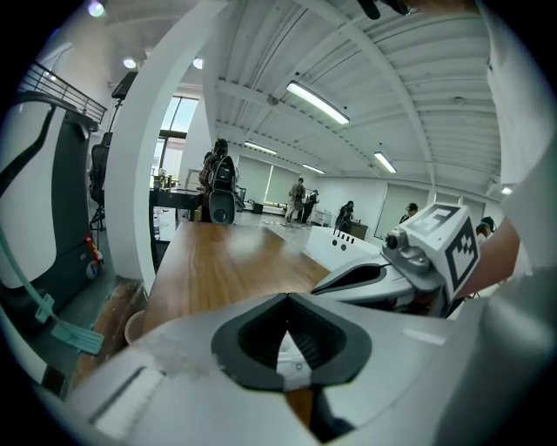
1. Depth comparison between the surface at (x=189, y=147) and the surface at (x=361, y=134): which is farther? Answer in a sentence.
It's the surface at (x=189, y=147).
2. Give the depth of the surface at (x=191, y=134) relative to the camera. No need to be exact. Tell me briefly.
Close to 4.1 m.
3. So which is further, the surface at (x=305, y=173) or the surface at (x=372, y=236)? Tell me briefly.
Farther: the surface at (x=305, y=173)
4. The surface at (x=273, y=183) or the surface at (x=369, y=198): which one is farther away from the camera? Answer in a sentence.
The surface at (x=273, y=183) sits farther back.
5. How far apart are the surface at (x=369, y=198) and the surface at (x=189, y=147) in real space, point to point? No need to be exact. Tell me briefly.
Close to 7.2 m.
